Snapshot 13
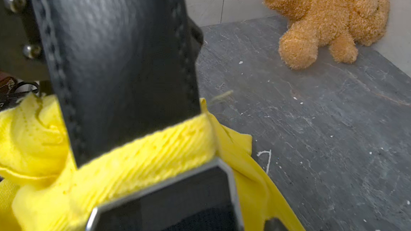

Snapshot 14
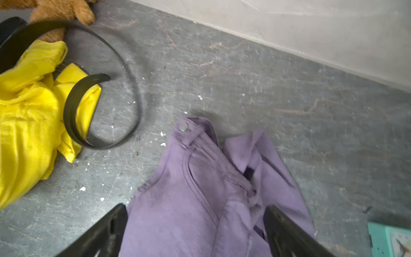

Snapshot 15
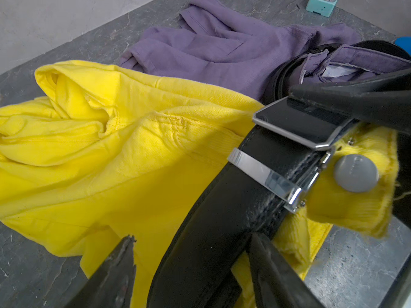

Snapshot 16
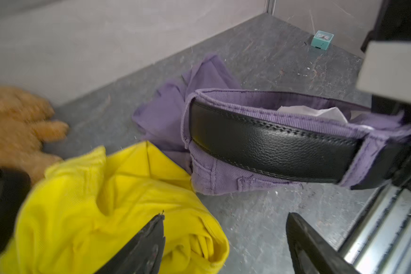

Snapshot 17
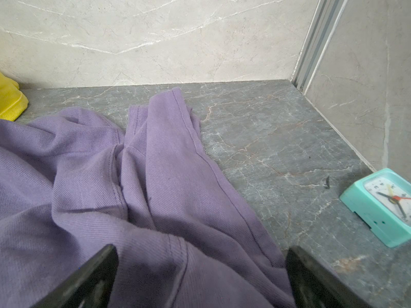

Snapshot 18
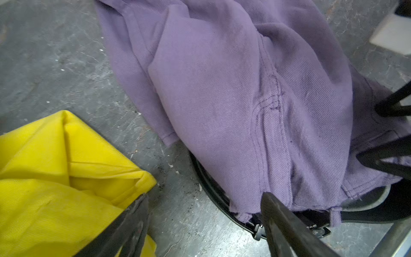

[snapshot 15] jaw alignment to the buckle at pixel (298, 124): right 5.2 cm / up 4.7 cm
